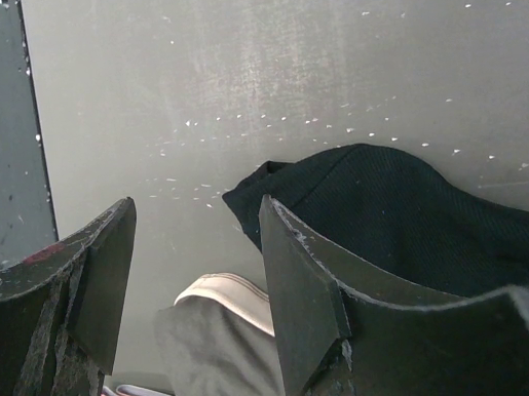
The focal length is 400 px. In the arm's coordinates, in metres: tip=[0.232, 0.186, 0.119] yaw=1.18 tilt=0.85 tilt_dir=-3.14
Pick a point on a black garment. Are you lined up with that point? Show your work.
Black garment: pixel (377, 201)
Spot straight below the gripper: (264, 172)
Gap right in the picture ≈ 0.062 m
Gap up in the picture ≈ -0.010 m
Picture right, in the arm's axes = (cos(yaw), sin(yaw)) = (cos(1.18), sin(1.18)) = (0.381, 0.925)
Picture up, in the arm's axes = (-sin(yaw), cos(yaw)) = (-0.925, 0.381)
Move = gap right × picture right + gap up × picture up = 0.062 × (0.381, 0.925) + (-0.010) × (-0.925, 0.381) = (0.033, 0.054) m
New position = tip + move = (0.232, 0.186) + (0.033, 0.054) = (0.265, 0.240) m
Distance to move = √(0.033² + 0.054²) = 0.063 m
Lined up (within 0.02 m)? 0.063 ≥ 0.02, so no
